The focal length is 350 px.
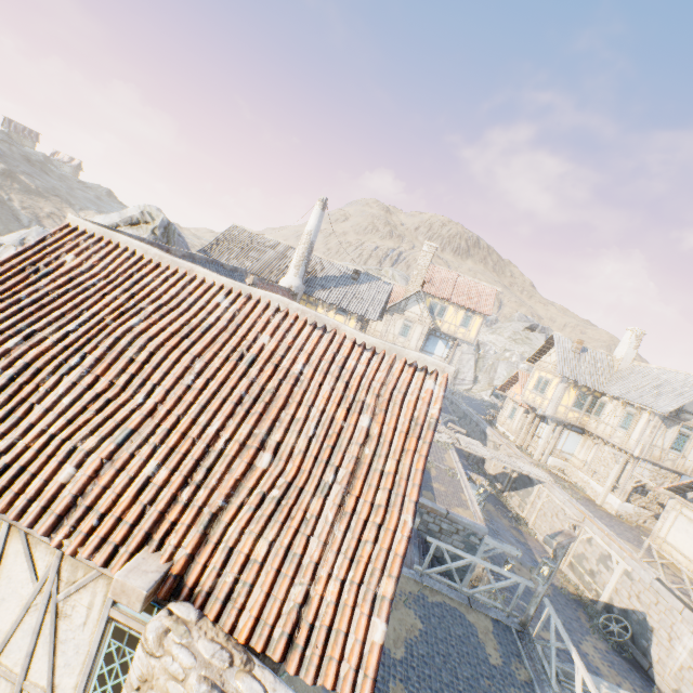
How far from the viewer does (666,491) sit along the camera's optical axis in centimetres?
1881

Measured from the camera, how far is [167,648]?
311 centimetres

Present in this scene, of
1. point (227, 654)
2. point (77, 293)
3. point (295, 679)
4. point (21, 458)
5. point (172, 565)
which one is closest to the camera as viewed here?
point (227, 654)

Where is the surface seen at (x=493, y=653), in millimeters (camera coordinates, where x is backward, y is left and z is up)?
(-8180, -3464, -7247)

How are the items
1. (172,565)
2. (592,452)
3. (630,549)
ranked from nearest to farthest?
(172,565) → (630,549) → (592,452)

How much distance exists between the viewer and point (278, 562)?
3.85 m

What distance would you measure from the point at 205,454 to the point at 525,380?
110 ft

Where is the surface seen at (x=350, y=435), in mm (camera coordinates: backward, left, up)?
(-4898, -54, -1263)

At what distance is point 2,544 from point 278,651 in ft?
10.8

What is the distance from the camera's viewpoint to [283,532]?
408cm

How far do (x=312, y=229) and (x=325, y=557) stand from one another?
2142 centimetres

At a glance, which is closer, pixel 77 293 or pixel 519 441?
pixel 77 293

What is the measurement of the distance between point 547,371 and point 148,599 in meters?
30.0

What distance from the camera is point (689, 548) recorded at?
1748 centimetres

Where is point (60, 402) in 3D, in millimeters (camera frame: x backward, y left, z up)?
(-4613, 3813, -742)

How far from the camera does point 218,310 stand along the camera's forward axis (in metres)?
5.99

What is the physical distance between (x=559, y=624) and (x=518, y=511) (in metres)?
18.8

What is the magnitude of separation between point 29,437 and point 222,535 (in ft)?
8.80

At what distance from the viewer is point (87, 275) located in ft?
19.6

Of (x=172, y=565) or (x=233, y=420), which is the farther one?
(x=233, y=420)

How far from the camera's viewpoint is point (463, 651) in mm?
7938

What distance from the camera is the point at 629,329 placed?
26594mm

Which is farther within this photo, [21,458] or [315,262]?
[315,262]
